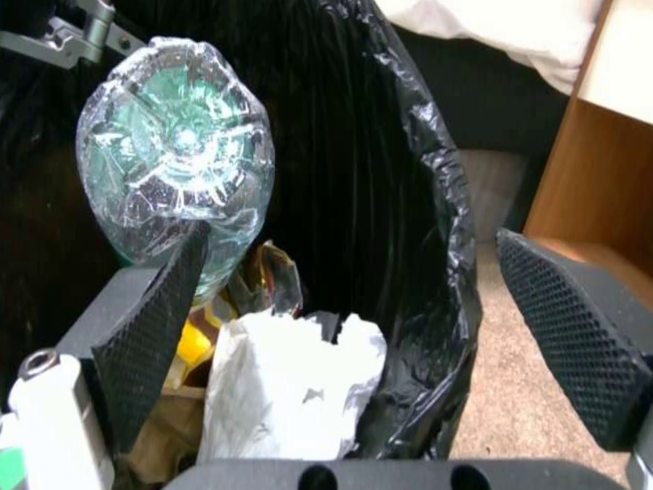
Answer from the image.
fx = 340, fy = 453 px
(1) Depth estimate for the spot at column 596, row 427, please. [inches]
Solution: 3.0
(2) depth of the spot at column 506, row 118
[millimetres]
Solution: 572
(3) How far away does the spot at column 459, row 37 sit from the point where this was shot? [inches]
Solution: 18.4
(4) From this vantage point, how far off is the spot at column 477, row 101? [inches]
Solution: 21.6
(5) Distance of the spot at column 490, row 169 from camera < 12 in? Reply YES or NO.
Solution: NO
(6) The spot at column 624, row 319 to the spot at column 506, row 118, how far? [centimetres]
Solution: 58.1
